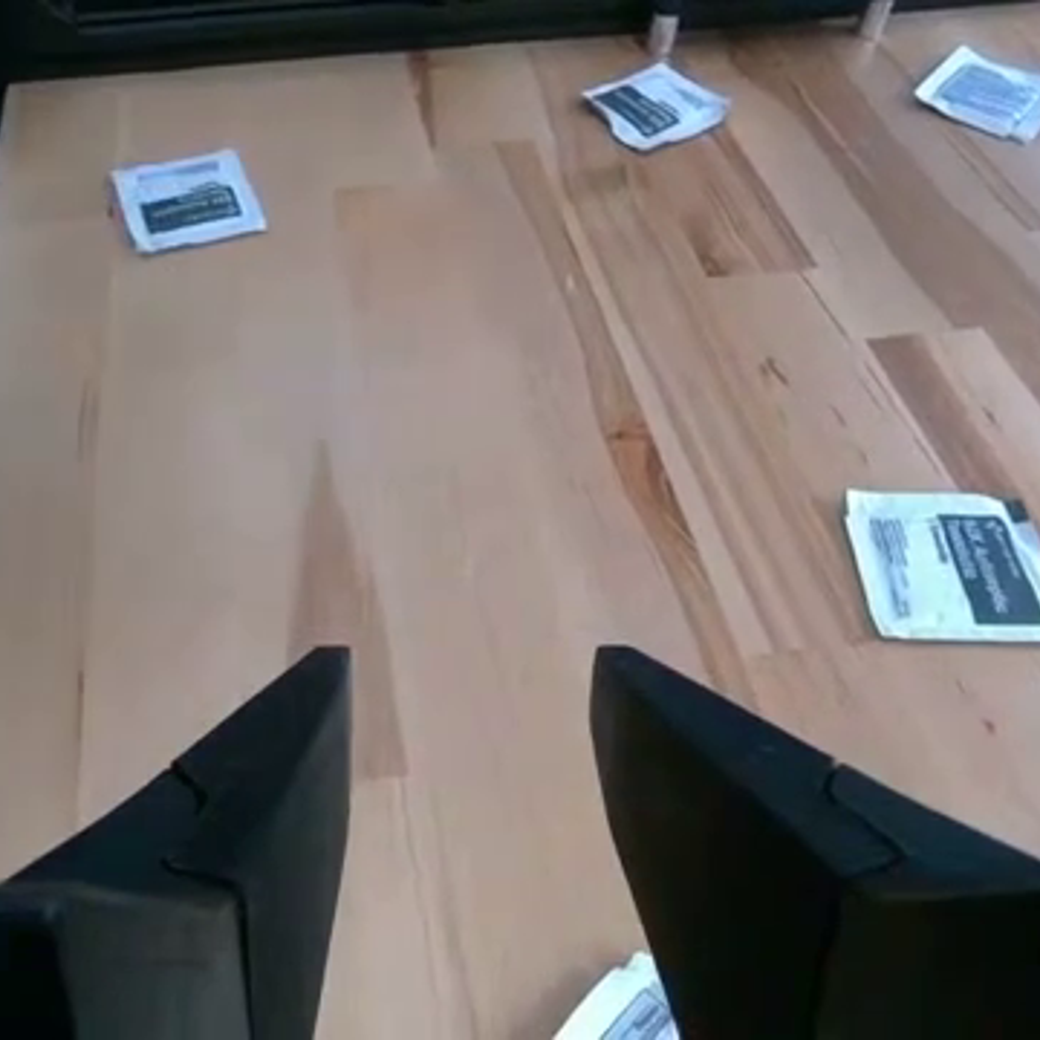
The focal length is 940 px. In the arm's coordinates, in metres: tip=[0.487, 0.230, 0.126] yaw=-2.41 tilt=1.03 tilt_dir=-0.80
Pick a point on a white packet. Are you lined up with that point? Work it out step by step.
White packet: at (960, 579)
Going straight down, the gripper lands at: (487, 954)
Error right in the picture ~ 0.140 m
Error up in the picture ~ 0.097 m
Picture right, in the arm's axes = (cos(yaw), sin(yaw)) = (cos(-2.41), sin(-2.41)) = (-0.744, -0.668)
Picture up, in the arm's axes = (-sin(yaw), cos(yaw)) = (0.668, -0.744)
Move = error right * picture right + error up * picture up = 0.140 * (-0.744, -0.668) + 0.097 * (0.668, -0.744) = (-0.039, -0.166) m
Goal = tip + move = (0.487, 0.230) + (-0.039, -0.166) = (0.448, 0.064) m
Distance to move = sqrt((-0.039)**2 + (-0.166)**2) = 0.171 m
Lined up (within 0.02 m)? 0.171 >= 0.02, so no
